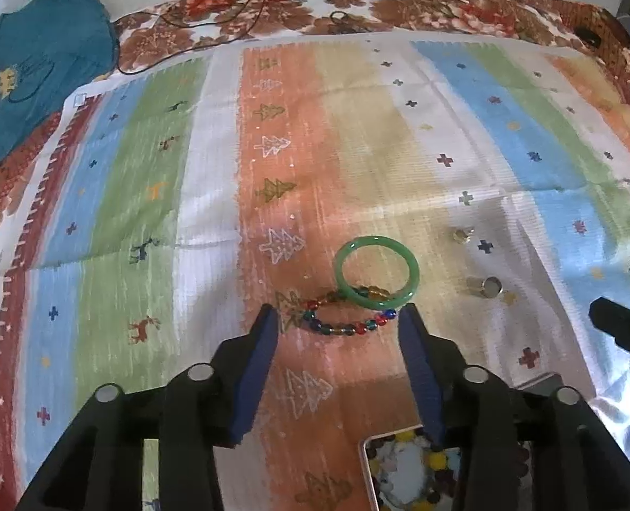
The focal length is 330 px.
Prompt: What depth would a depth sensor at the camera report for the spot at pixel <282, 135>?
Response: 14.7 inches

Prompt: camera to the spot at pixel <290, 22> distance pls
Response: 21.6 inches

Prompt: Does the spot at pixel <503, 42> appear deeper in the image than the spot at pixel <302, 470>? Yes or no?
Response: yes

